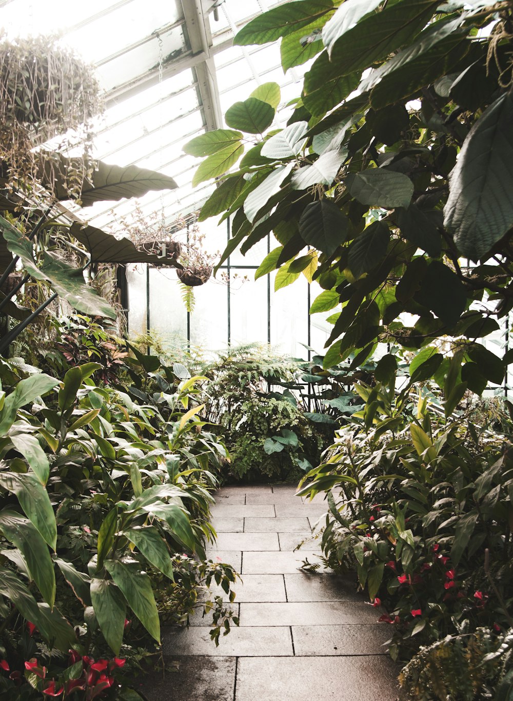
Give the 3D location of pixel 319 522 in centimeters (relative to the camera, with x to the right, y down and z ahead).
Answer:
(35, 95, 272)

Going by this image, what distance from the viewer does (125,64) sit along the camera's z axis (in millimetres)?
3480

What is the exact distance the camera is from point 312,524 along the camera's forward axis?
363 centimetres

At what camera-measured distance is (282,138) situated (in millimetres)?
527

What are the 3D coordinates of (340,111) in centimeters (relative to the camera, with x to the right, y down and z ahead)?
(8, -24, 49)

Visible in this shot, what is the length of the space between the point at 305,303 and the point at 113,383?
161 inches

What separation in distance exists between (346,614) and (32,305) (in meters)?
2.58

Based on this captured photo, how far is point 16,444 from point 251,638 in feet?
4.61

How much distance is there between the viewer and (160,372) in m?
4.80

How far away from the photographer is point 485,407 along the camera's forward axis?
314 centimetres

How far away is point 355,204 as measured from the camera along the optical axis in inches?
26.2

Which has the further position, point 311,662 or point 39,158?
point 39,158

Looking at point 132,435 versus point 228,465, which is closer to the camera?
point 132,435

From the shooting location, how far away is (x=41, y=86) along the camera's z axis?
7.93 ft

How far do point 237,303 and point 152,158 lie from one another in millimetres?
2690

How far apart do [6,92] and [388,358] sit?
2332 mm

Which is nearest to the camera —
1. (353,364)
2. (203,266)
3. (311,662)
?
(353,364)

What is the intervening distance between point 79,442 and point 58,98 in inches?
69.7

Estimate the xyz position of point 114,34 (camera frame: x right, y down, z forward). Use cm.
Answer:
(-94, -210, 328)

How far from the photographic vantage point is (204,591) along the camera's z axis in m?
2.44

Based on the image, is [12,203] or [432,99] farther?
[12,203]

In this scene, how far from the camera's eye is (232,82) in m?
4.68

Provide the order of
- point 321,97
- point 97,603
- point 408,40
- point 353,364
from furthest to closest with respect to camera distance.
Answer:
point 97,603
point 353,364
point 321,97
point 408,40
